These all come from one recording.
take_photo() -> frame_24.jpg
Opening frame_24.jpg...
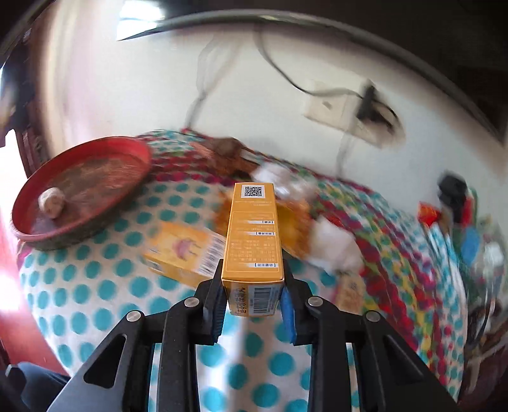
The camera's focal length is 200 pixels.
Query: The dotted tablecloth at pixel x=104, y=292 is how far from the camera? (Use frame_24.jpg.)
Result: I'd say 5.9 in.
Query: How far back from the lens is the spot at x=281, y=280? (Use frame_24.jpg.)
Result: Roughly 3.4 in.
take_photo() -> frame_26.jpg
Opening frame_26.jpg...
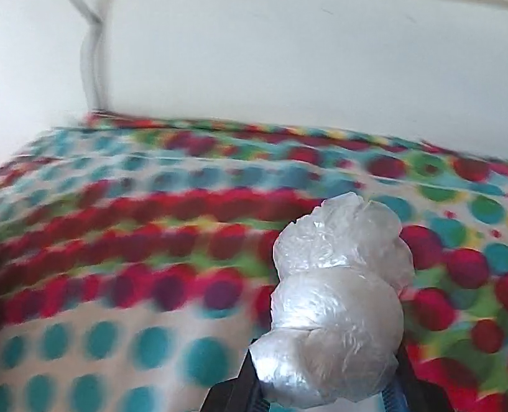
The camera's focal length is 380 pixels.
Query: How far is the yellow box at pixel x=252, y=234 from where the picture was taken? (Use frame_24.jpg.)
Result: That's 4.2 in.
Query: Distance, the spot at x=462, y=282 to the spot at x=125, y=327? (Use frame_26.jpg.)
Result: Best guess: 7.0 in.
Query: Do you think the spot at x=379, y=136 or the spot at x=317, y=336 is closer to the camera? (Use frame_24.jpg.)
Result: It looks like the spot at x=317, y=336 is nearer.
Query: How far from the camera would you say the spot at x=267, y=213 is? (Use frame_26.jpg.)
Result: Roughly 9.2 in.
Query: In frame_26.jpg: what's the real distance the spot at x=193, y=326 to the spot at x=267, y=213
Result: It comes to 3.3 in.
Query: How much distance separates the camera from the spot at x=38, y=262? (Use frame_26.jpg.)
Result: 9.8 in.
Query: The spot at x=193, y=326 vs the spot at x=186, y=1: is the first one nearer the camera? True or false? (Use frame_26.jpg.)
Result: true
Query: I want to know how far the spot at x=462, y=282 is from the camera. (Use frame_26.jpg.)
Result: About 6.7 in.
